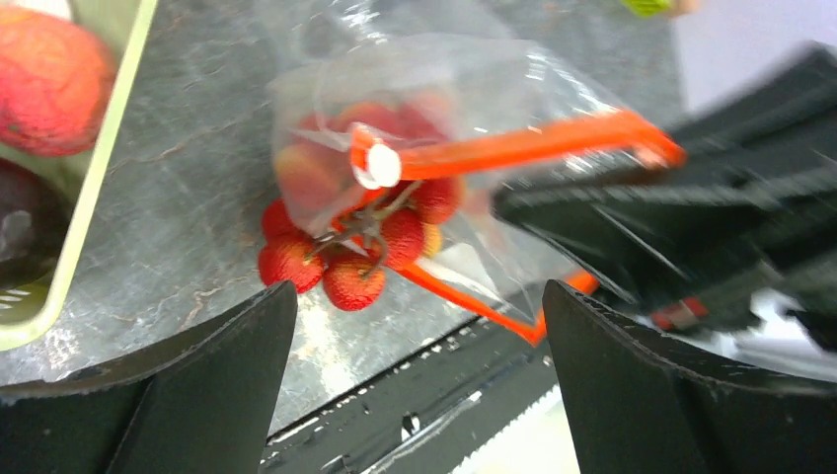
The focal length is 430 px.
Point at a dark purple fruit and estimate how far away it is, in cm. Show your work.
Location: (33, 206)
Edge pixels: (34, 173), (34, 279)
Size in the image = 279 - 173 = 106 px
Physical size ≈ 4.9 cm
Depth = focal length × physical size / size in the image = 430 × 4.9 / 106 = 19.9 cm
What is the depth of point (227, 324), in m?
0.10
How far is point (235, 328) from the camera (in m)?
0.10
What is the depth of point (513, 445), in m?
0.43
